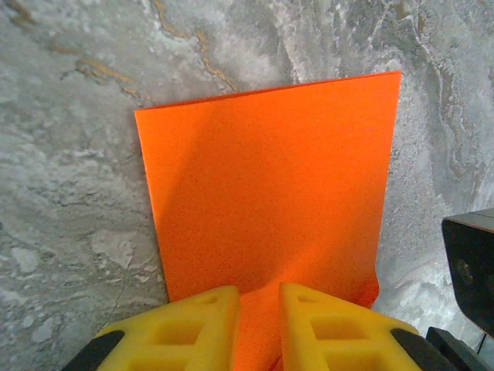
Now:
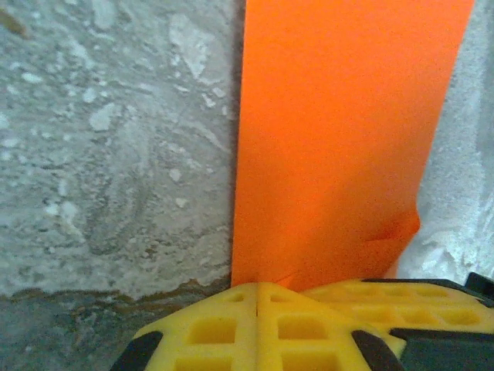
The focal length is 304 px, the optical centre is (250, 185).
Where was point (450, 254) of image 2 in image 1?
[429, 283]
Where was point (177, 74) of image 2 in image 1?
[107, 272]
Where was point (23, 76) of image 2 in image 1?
out of view
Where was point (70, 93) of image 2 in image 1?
[9, 328]
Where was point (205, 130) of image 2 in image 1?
[144, 299]
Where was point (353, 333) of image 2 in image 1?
on the gripper
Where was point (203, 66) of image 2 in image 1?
[130, 257]
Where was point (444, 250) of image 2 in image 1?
[422, 282]
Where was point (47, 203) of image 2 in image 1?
out of view
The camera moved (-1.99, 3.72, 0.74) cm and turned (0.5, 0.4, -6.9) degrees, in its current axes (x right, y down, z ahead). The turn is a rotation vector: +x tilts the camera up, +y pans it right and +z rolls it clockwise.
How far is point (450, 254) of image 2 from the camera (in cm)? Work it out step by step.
Match in image 1: (429, 283)
Lens distortion: small
With the camera's turn undone = (429, 283) rotated by (-0.5, -0.4, 6.9) degrees = (414, 306)
Disparity in y = 306 - 254 = 52 px
Pixels from centre = 306 - 185 = 121 px
Depth = (focal length × move down - pixels from centre × move ahead) / disparity = (304 × 3.72 - 121 × 0.74) / 52 = (1130.88 - 89.54) / 52 = 1041.34 / 52 = 20.0 cm
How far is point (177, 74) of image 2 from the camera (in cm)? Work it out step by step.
Match in image 1: (107, 272)
Lens distortion: small
With the camera's turn undone = (107, 272) rotated by (-0.5, -0.4, 6.9) degrees = (94, 257)
Disparity in y = 257 - 74 = 183 px
Pixels from centre = 257 - 185 = 72 px
Depth = (focal length × move down - pixels from centre × move ahead) / disparity = (304 × 3.72 - 72 × 0.74) / 183 = (1130.88 - 53.28) / 183 = 1077.6 / 183 = 5.9 cm
